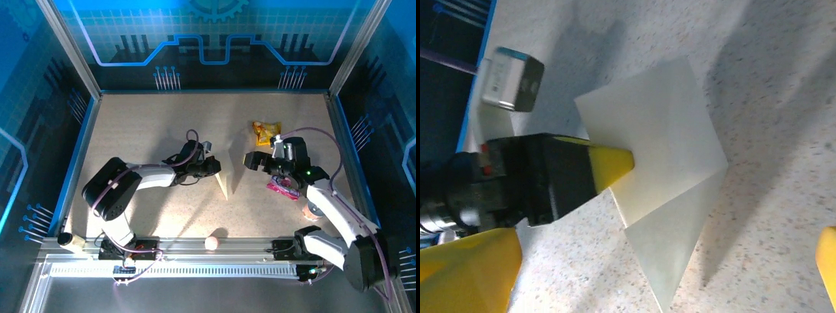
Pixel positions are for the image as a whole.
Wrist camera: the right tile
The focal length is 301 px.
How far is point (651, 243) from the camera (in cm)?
23.1
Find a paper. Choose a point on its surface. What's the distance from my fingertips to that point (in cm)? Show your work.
Where the fingertips would meet: at (667, 243), depth ≈ 9.3 cm
Paper: at (662, 129), depth ≈ 24.0 cm
Forward = object depth - fingertip depth = 24.0 - 9.3 = 14.7 cm
Right of the fingertips ≈ -0.2 cm
Down from the fingertips ≈ -3.6 cm
Straight-line distance = sqrt(forward^2 + right^2 + down^2) = sqrt(14.7^2 + (-0.2)^2 + (-3.6)^2) = 15.1 cm
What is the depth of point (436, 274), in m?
0.07
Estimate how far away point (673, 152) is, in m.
0.24
